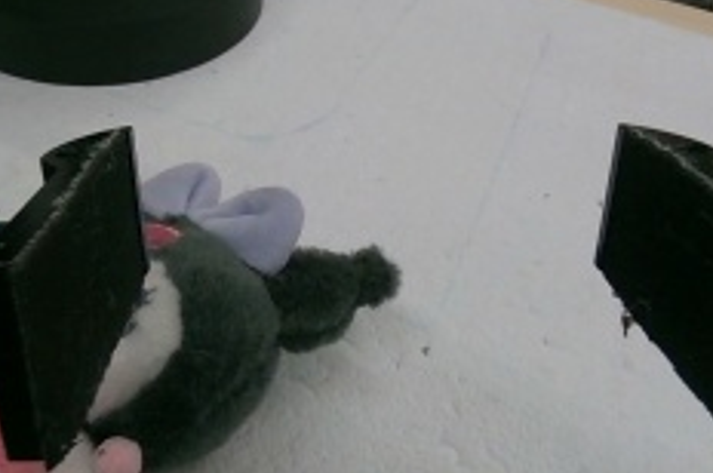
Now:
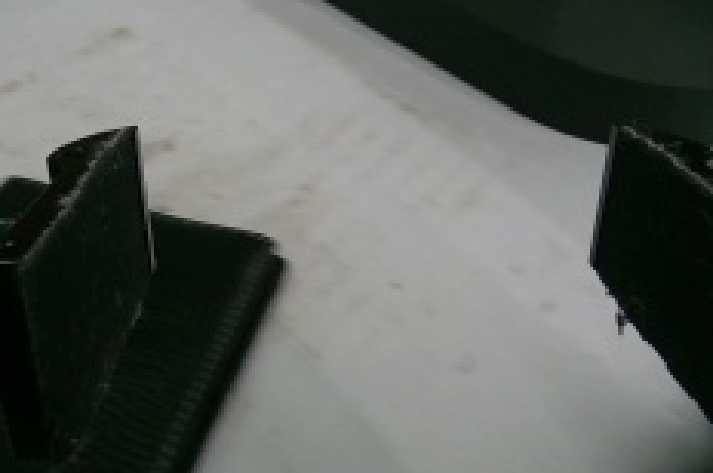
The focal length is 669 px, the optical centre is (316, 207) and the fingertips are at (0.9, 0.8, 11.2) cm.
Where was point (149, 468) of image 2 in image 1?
out of view
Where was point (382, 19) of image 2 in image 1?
out of view
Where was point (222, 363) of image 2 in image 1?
out of view
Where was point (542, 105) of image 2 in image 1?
[25, 63]
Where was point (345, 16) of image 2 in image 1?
out of view
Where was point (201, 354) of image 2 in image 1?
out of view
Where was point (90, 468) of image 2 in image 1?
out of view
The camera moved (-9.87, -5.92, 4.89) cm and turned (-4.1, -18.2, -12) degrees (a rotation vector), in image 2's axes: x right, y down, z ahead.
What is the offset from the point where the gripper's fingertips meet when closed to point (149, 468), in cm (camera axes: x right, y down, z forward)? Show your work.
Match in image 1: out of view, so can't triangulate
Depth ≈ 15.6 cm
Right of the camera = (x - centre x) * depth / focal length = (149 - 316) * 15.6 / 669 = -3.9 cm
Down from the camera = (y - centre y) * depth / focal length = (468 - 207) * 15.6 / 669 = 6.1 cm
Offset = (right, down, depth) - fingertips = (-3.9, 6.1, 15.6) - (0.9, 0.8, 11.2) = (-4.8, 5.3, 4.4) cm
Between the fingers? no
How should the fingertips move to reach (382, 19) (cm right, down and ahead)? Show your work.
Match in image 1: out of view, so can't triangulate
Depth ≈ 27.8 cm
Right of the camera = (x - centre x) * depth / focal length = (382 - 316) * 27.8 / 669 = 2.7 cm
Down from the camera = (y - centre y) * depth / focal length = (19 - 207) * 27.8 / 669 = -7.8 cm
Offset = (right, down, depth) - fingertips = (2.7, -7.8, 27.8) - (0.9, 0.8, 11.2) = (1.8, -8.6, 16.6) cm
Between the fingers? no
